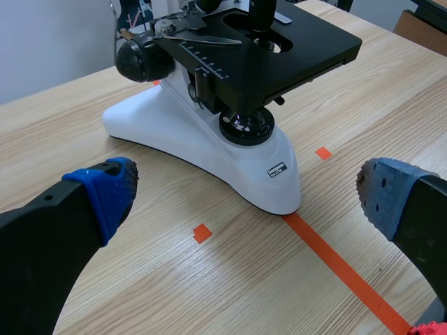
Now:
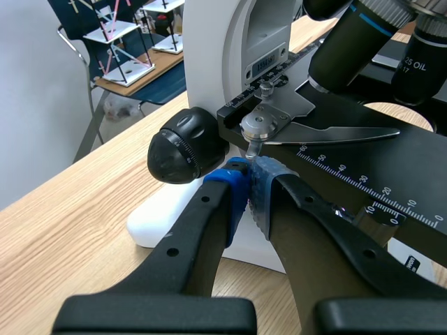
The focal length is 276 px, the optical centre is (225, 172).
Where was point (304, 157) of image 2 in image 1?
[181, 46]
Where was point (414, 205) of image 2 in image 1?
[220, 70]
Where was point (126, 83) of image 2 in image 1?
hidden
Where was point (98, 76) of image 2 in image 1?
[125, 28]
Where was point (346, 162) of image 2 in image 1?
[201, 51]
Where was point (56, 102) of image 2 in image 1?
[84, 47]
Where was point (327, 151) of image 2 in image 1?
[196, 45]
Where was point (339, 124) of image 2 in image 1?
[212, 35]
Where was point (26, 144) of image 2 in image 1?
[51, 78]
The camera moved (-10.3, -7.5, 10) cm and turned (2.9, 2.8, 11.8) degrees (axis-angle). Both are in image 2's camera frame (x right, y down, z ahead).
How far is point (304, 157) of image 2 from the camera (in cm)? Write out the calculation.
In image 1: (181, 46)
Lens distortion: small
Without the rotation = (181, 46) rotated by (-2.9, -2.8, -11.8) degrees = (145, 74)
Shift in x = 145 - 304 = -159 px
Pixels from centre = 145 - 225 = -80 px
Depth = (focal length × move right - pixels from centre × move ahead) / shift = (276 × (-10.3) - (-80) × 10) / (-159) = (-2842.8 - (-800)) / (-159) = -2042.8 / (-159) = 12.8 cm
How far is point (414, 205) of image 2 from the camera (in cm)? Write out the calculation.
In image 1: (220, 70)
Lens distortion: small
Without the rotation = (220, 70) rotated by (-2.9, -2.8, -11.8) degrees = (188, 90)
Shift in x = 188 - 414 = -226 px
Pixels from centre = 188 - 225 = -37 px
Depth = (focal length × move right - pixels from centre × move ahead) / shift = (276 × (-10.3) - (-37) × 10) / (-226) = (-2842.8 - (-370)) / (-226) = -2472.8 / (-226) = 10.9 cm
